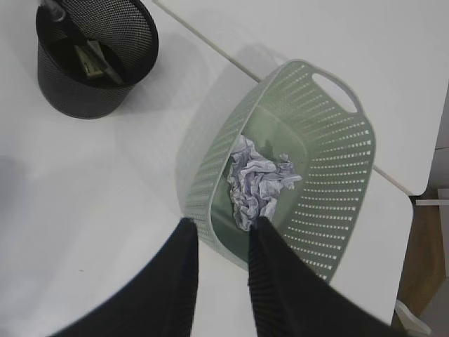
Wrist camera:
With 0.48 m more along my pointing direction, would I still be short of the crumpled waste paper seen at (257, 182)? Reply YES or NO.
=> NO
does the gripper need to shift left to line up with the green basket seen at (330, 176)
Reply YES or NO.
=> NO
How far do the fingertips need to slide left or right to match up with the crumpled waste paper seen at (257, 182) (meters)? No need to be exact.
=> right: 0.04 m
